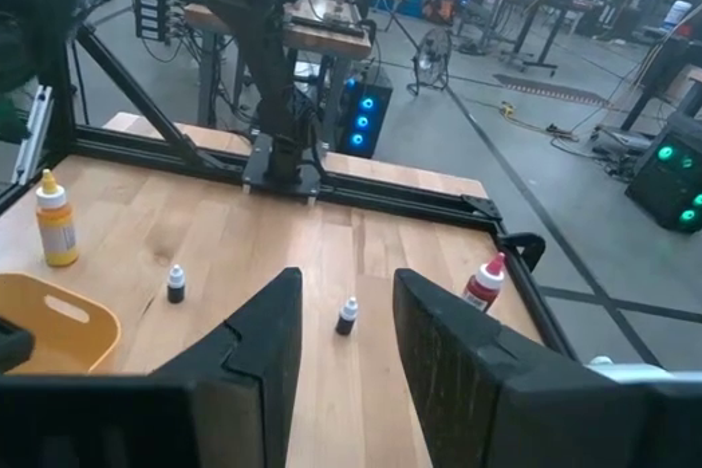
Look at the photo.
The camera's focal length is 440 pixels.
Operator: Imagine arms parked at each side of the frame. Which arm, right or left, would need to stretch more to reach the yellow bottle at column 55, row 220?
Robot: right
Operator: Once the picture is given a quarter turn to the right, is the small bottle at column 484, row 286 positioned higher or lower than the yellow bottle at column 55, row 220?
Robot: lower
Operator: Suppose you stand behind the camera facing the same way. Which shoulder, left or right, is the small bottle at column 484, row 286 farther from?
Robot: left
